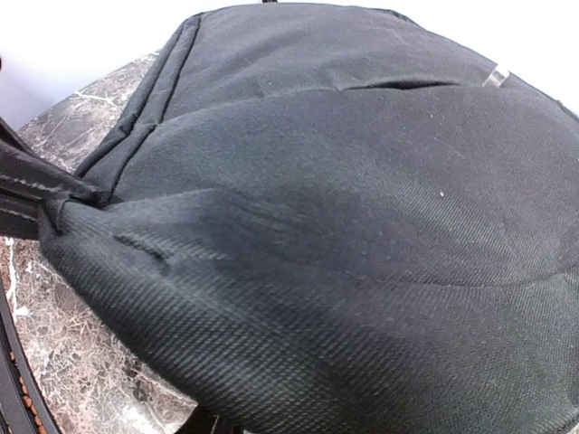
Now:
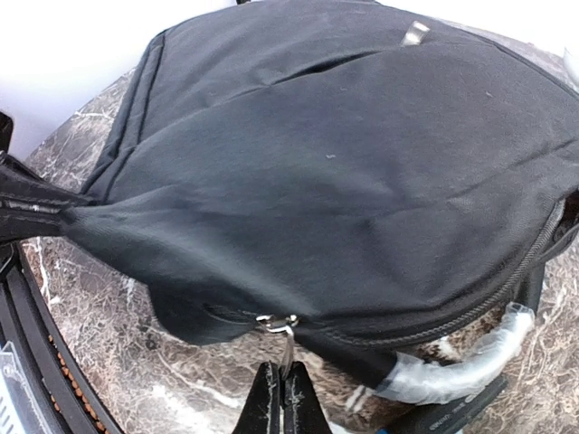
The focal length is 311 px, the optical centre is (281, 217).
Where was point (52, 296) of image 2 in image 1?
[18, 305]
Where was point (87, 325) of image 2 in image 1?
[58, 353]
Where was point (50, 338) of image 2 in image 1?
[11, 356]
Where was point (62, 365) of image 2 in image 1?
[24, 394]
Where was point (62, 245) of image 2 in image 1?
[38, 244]
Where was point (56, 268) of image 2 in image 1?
[28, 270]
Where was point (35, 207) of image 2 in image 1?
moved
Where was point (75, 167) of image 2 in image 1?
[66, 153]
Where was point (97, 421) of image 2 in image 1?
out of view
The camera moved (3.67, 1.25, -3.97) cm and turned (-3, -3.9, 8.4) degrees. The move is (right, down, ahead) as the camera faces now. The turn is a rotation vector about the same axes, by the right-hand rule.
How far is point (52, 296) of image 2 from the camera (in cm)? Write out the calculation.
Match in image 1: (18, 305)
Lens distortion: too large to triangulate
Depth by eye ≈ 23.2 cm
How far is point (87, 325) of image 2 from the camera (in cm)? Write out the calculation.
Match in image 1: (58, 353)
Lens distortion: too large to triangulate
Depth by eye ≈ 20.8 cm
